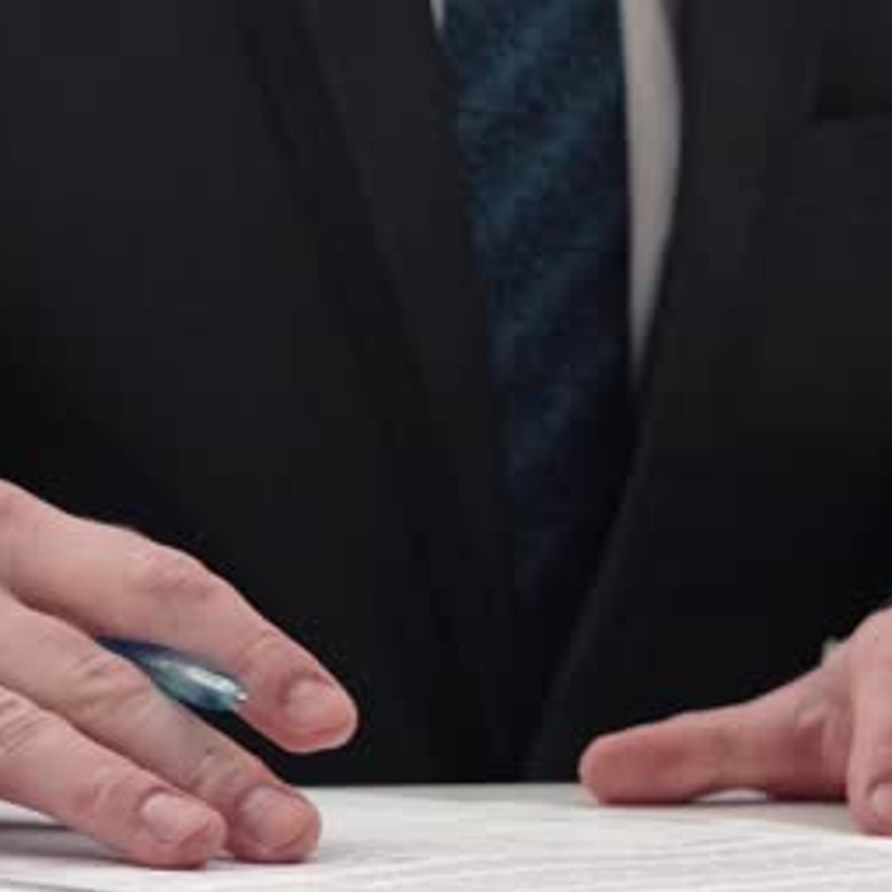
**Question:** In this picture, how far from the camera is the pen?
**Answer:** Approximately 1.07 metres.

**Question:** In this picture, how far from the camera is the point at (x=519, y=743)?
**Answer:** Approximately 1.49 metres.

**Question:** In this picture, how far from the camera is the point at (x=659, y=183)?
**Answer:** Approximately 1.49 metres.

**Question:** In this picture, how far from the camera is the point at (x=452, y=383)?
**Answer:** Approximately 1.43 metres.

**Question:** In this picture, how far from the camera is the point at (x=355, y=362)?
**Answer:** Approximately 1.44 metres.

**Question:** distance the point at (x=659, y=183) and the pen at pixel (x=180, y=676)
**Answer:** Approximately 0.46 metres.

